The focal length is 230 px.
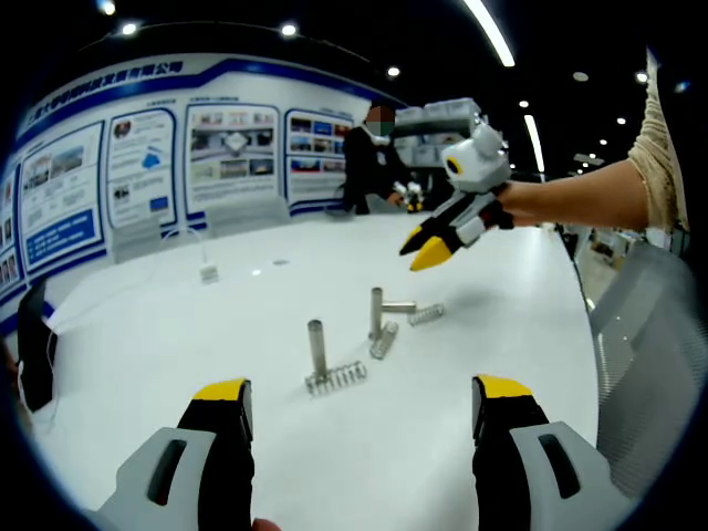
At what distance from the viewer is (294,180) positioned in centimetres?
219.1

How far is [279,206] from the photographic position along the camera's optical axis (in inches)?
44.25

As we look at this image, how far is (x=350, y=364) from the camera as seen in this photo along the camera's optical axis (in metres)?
0.209

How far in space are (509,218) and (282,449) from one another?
1.114 feet

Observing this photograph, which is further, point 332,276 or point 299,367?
point 332,276

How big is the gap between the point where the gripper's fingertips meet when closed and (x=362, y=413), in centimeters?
6.4

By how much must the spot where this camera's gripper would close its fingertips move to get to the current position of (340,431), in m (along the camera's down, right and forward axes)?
(0.056, -0.016, 0.023)

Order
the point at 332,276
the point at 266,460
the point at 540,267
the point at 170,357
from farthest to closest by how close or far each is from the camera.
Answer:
the point at 540,267, the point at 332,276, the point at 170,357, the point at 266,460

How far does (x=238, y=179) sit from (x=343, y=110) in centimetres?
150.4

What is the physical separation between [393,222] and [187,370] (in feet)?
3.379

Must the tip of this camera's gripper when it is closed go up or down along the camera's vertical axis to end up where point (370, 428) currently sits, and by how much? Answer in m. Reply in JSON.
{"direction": "down", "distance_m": 0.054}

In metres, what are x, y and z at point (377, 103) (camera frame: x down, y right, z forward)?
(-0.943, 0.112, 1.071)

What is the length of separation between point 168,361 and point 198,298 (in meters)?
0.172

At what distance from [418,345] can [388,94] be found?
360.9 cm

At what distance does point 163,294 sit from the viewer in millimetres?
339

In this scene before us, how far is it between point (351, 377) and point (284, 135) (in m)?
2.392

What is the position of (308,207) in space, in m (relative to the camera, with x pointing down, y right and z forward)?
(-0.676, -0.526, 2.384)

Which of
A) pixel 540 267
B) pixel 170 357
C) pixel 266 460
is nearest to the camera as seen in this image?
pixel 266 460

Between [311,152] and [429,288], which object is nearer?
[429,288]

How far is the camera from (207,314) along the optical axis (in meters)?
0.287

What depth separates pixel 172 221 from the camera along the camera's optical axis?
147.7 centimetres

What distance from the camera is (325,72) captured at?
1975mm

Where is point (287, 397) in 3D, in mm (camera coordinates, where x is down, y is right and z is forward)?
(104, -58, 167)

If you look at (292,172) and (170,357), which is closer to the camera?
(170,357)

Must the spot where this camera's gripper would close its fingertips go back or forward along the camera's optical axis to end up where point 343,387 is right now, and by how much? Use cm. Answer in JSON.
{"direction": "forward", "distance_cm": 6.6}

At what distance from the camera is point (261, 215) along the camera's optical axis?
1.054 m

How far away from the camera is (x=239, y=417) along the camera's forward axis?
0.226 ft
